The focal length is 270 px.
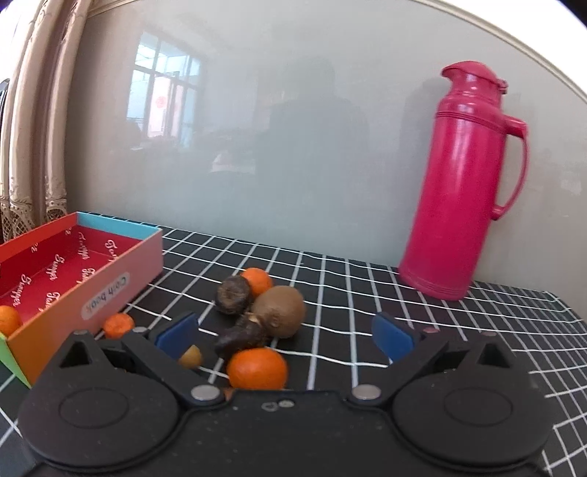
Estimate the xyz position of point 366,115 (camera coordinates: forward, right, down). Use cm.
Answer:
(40.8, 13.4, -22.8)

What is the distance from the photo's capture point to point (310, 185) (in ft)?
1.51

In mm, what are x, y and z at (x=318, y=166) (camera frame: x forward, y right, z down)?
(448, 53, -142)

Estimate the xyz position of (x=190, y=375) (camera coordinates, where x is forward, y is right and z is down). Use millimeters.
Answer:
(62, -25, 32)

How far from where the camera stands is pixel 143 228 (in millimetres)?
309

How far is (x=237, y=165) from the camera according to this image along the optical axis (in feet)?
1.52

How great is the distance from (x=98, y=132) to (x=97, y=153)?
0.05 meters

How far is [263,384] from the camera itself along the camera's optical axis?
166mm

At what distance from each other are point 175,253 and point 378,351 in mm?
304

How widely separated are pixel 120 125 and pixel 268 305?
517 millimetres

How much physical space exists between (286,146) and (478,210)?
1.072 ft

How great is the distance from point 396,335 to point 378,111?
416 millimetres

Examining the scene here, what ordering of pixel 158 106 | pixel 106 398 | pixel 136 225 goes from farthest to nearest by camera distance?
pixel 158 106 → pixel 136 225 → pixel 106 398

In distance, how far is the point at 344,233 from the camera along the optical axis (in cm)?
47.9

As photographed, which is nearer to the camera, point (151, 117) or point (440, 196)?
point (440, 196)

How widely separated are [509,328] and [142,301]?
0.50 metres

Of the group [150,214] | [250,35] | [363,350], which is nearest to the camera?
[363,350]

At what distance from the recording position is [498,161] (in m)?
0.30

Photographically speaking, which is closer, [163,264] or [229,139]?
[163,264]

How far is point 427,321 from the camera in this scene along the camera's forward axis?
1.012ft

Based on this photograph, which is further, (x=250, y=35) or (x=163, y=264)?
(x=250, y=35)

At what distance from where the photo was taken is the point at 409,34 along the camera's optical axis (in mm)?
339

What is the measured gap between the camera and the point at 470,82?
0.924ft
